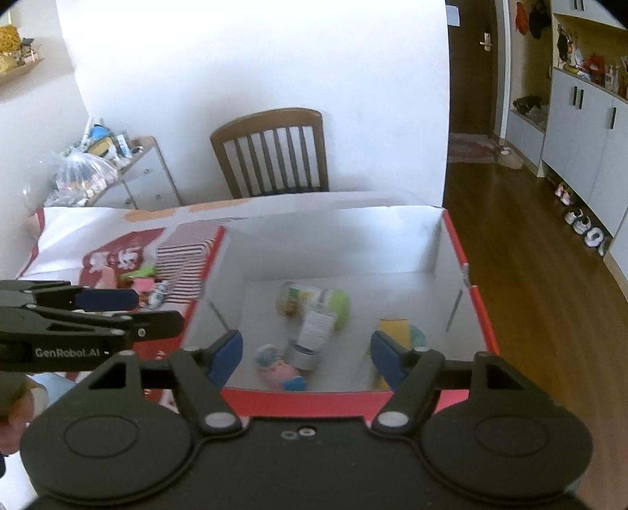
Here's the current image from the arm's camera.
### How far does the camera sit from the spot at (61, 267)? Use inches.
22.7 inches

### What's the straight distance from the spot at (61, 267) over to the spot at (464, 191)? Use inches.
87.2 inches

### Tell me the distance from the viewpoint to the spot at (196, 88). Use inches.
38.3 inches

